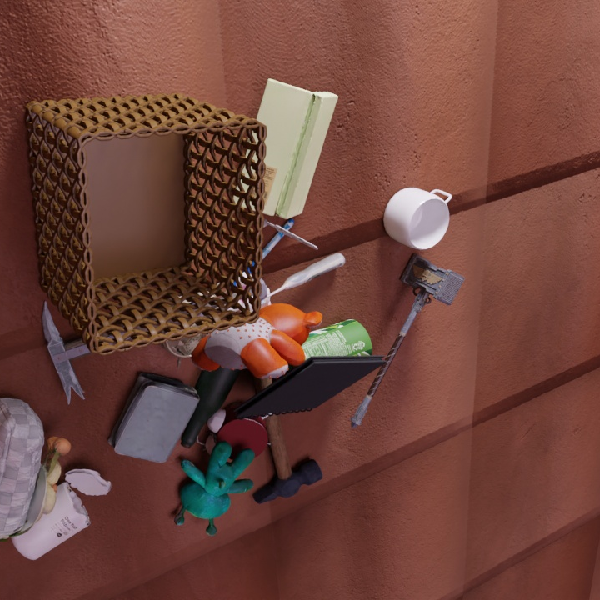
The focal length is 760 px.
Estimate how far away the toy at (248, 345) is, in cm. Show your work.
Endpoints: (205, 370), (319, 312)
Actual span ~ 18.5 cm
Span in pixels = sqrt((319 - 205)**2 + (370 - 312)**2) = 128 px
Distance = focal length * actual span / span in pixels = 760 * 18.5 / 128 = 109.8 cm
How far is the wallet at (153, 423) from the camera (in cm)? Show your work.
Endpoints: (172, 378), (136, 458)
Actual span ~ 13.5 cm
Span in pixels = sqrt((172 - 136)**2 + (458 - 378)**2) = 88 px
Distance = focal length * actual span / span in pixels = 760 * 13.5 / 88 = 116.6 cm
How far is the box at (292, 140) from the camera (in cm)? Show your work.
Endpoints: (302, 88), (267, 215)
Actual span ~ 18.9 cm
Span in pixels = sqrt((302 - 267)**2 + (215 - 88)**2) = 132 px
Distance = focal length * actual span / span in pixels = 760 * 18.9 / 132 = 108.8 cm
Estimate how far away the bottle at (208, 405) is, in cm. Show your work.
Endpoints: (223, 368), (182, 445)
Actual span ~ 13.7 cm
Span in pixels = sqrt((223 - 182)**2 + (445 - 368)**2) = 87 px
Distance = focal length * actual span / span in pixels = 760 * 13.7 / 87 = 119.7 cm
